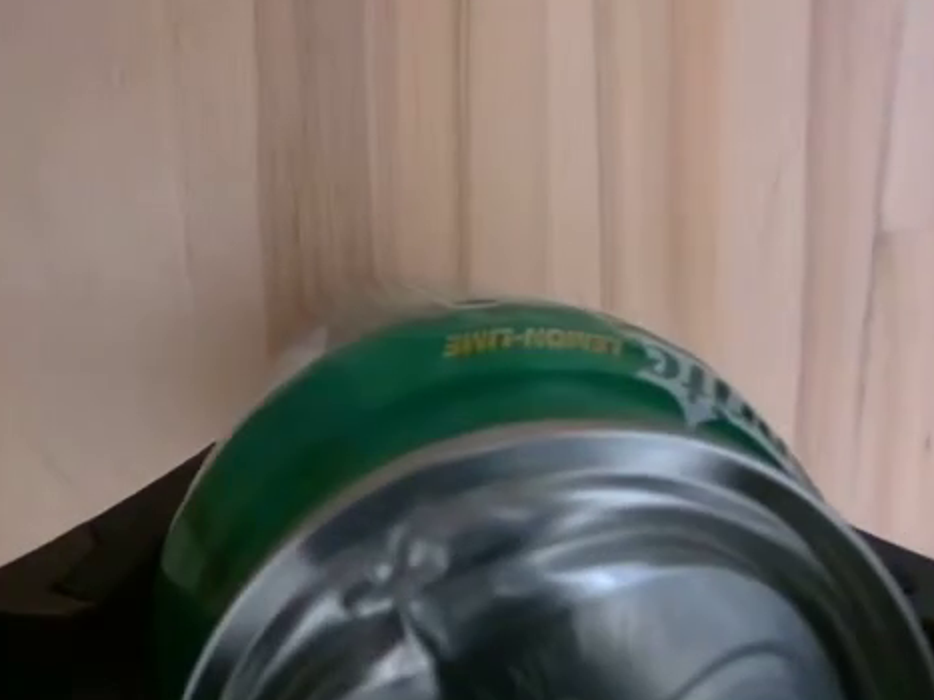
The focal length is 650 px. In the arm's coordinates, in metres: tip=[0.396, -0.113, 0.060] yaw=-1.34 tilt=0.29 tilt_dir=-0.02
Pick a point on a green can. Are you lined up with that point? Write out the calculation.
Green can: pixel (523, 513)
Where the gripper would land: (450, 463)
Offset right in the image ~ -0.004 m
Offset up in the image ~ 0.010 m (as if seen from straight overhead; perspective puts the point's pixel below the landing spot)
Image right, in the arm's axes = (cos(yaw), sin(yaw)) = (cos(-1.34), sin(-1.34)) = (0.229, -0.973)
Image up, in the arm's axes = (-sin(yaw), cos(yaw)) = (0.973, 0.229)
Move = offset right * image right + offset up * image up = -0.004 * (0.229, -0.973) + 0.010 * (0.973, 0.229) = (0.009, 0.006) m
Goal = tip + move = (0.396, -0.113) + (0.009, 0.006) = (0.405, -0.107) m
Length of the move = sqrt(0.009**2 + 0.006**2) = 0.011 m
Lined up (within 0.02 m)? 0.011 < 0.02, so yes
